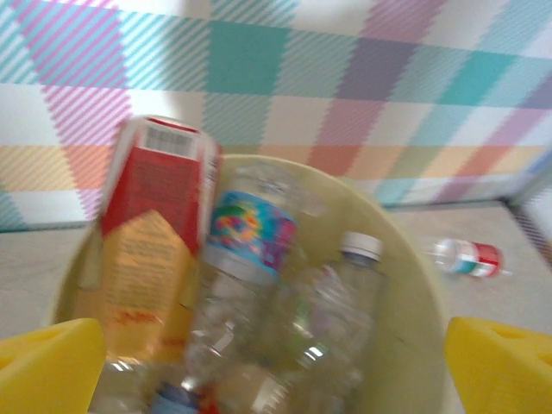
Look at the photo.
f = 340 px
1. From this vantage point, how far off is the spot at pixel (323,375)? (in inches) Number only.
10.1
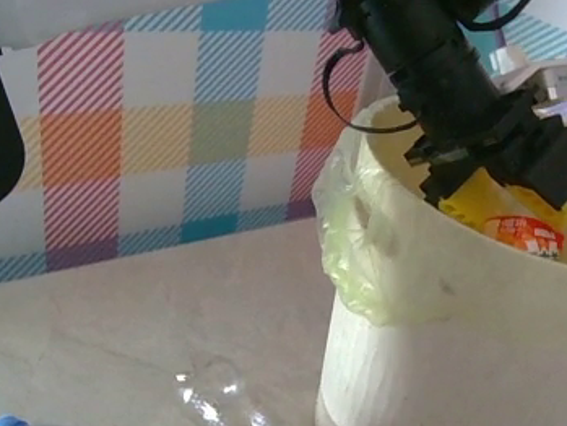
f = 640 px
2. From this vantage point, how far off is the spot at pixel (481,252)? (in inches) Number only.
14.1
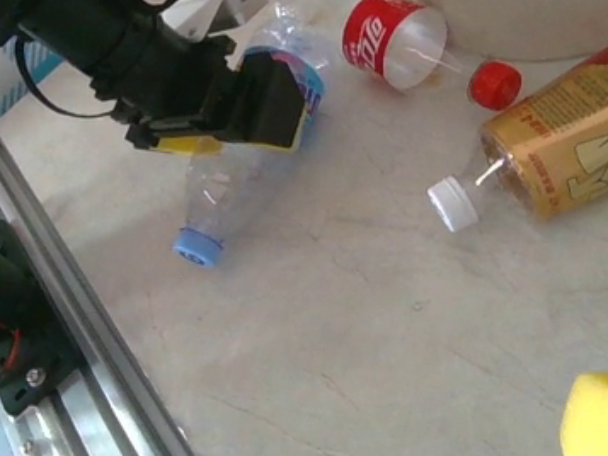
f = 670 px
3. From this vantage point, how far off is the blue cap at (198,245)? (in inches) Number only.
18.0
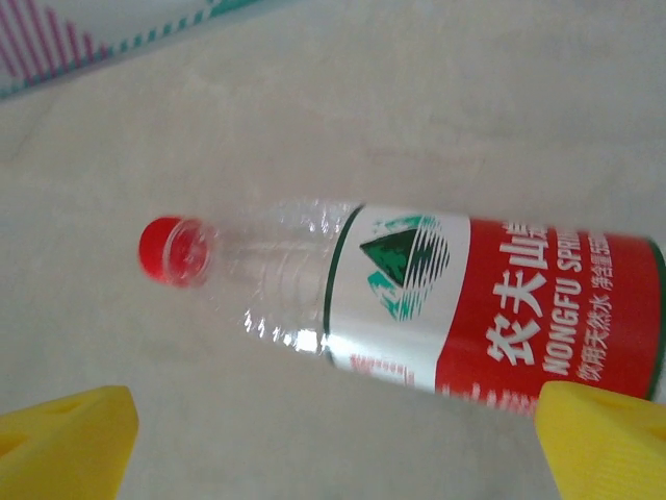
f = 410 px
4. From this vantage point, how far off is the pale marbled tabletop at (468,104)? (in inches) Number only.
7.2
